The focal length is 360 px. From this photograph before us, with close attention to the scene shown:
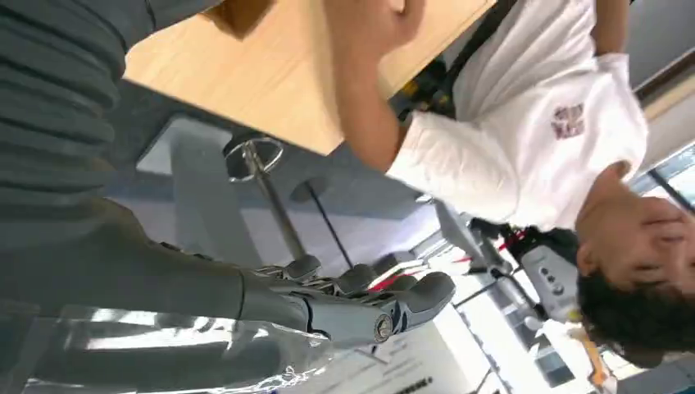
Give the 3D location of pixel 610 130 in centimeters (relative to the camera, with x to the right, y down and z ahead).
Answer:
(45.7, -11.9, 61.0)

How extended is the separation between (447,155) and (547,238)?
126.8cm

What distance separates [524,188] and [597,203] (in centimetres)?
12.5

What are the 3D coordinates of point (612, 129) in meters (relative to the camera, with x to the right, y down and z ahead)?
(0.460, -0.122, 0.610)

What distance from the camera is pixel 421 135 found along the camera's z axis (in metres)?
0.550

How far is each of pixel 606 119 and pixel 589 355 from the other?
1293 millimetres

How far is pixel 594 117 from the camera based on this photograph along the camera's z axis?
2.006 feet

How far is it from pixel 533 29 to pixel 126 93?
1.240 meters

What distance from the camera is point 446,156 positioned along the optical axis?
0.572 meters

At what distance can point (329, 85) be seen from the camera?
0.524 meters

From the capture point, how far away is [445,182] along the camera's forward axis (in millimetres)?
585

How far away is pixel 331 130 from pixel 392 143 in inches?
5.19

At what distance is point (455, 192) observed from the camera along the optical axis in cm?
59.9

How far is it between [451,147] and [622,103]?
33.5 centimetres

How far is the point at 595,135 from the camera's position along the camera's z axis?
609 millimetres

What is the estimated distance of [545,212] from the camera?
0.633m

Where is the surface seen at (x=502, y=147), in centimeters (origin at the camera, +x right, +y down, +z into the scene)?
(27.5, -9.3, 62.8)

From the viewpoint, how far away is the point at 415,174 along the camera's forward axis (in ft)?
1.880
